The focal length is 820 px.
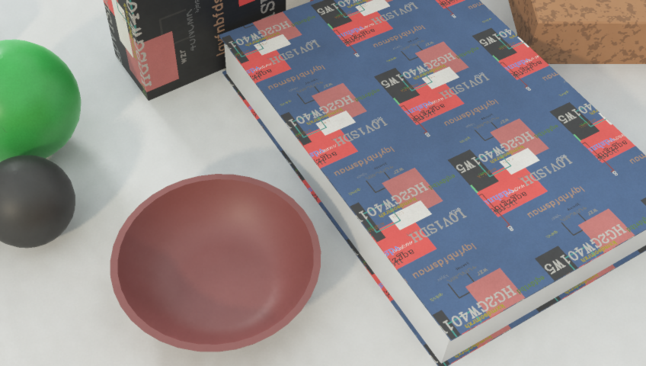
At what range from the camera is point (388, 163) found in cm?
36.3

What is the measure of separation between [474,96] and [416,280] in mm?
108

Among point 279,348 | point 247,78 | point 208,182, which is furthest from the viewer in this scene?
point 247,78

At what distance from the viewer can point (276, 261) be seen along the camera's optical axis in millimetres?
354

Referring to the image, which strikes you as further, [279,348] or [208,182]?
[208,182]

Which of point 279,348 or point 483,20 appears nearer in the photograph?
point 279,348

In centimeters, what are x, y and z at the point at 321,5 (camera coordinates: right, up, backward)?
(-0.1, 9.2, -42.6)

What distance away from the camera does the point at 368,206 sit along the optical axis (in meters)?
0.348

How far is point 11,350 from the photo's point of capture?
13.00 inches

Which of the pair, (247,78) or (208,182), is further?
(247,78)

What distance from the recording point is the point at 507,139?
37.4cm

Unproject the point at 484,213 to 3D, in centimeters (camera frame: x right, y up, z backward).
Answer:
(6.9, -1.3, -34.8)

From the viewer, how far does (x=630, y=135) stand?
16.31 inches

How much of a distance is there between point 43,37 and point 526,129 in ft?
0.849

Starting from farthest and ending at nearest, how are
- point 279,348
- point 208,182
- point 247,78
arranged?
point 247,78 > point 208,182 > point 279,348

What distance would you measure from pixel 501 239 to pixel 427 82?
93 mm

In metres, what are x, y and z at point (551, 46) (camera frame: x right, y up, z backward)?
(0.121, 0.072, -0.433)

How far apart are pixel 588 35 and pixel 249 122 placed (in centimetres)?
18.3

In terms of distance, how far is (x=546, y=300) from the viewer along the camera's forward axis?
13.77 inches

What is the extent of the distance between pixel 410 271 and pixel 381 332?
3.1cm

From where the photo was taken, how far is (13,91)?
34.7cm

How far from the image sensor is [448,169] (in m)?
0.362

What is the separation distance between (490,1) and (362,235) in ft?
0.638
